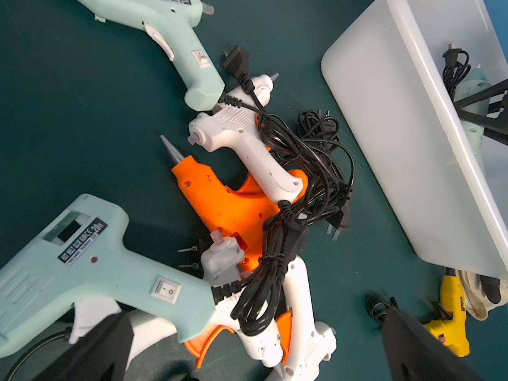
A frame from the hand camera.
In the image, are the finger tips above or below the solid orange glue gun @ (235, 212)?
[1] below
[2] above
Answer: [1] below
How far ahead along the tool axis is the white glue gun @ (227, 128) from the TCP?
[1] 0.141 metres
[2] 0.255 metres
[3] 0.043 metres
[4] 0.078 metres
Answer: [1] 0.141 metres
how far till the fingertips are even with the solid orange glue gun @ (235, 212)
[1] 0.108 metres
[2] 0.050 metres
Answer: [1] 0.108 metres
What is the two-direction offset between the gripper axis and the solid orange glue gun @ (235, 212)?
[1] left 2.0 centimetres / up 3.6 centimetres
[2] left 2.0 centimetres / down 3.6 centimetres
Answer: [2] left 2.0 centimetres / down 3.6 centimetres
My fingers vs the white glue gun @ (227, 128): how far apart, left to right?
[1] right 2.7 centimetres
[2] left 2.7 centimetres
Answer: [2] left 2.7 centimetres
